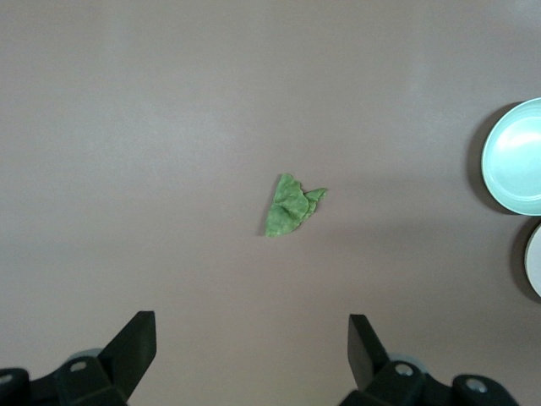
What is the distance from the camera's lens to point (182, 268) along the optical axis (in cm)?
61.1

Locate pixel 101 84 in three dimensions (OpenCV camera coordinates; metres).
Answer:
(-0.297, -0.213, 0.564)

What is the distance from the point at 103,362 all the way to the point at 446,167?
0.604 m

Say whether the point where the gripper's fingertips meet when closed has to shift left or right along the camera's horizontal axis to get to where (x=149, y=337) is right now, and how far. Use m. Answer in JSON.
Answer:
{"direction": "left", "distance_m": 0.045}

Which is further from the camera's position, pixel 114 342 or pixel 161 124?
pixel 161 124

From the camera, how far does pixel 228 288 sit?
2.021 ft

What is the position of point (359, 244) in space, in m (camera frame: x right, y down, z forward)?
(0.159, 0.070, 0.600)

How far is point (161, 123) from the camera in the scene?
573 millimetres

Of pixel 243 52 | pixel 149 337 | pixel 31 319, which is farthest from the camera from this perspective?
pixel 31 319

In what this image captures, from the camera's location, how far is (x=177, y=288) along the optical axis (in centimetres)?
61.7

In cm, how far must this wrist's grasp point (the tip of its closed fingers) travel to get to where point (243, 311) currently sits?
48.0

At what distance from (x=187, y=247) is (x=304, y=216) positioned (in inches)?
8.81

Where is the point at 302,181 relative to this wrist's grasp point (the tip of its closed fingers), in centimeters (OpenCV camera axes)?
(6.2, -10.7, 42.1)

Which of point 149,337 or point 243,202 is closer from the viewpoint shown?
point 149,337

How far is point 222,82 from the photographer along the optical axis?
0.561 meters

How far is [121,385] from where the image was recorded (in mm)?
121

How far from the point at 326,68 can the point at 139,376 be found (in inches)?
21.35

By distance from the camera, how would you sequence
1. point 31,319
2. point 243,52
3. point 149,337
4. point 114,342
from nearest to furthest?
point 114,342 → point 149,337 → point 243,52 → point 31,319

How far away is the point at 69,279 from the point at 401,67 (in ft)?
2.348

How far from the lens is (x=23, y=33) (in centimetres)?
55.4

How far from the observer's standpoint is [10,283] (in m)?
0.621

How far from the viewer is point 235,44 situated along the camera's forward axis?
55.2 cm

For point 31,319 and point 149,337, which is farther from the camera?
point 31,319

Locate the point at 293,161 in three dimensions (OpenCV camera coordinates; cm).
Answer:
(3.6, -8.0, 58.0)

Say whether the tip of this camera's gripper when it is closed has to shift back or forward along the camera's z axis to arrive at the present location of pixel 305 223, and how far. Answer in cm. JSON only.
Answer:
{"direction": "forward", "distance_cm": 43.2}

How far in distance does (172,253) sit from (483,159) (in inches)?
22.57

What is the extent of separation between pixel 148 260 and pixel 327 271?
13.17 inches
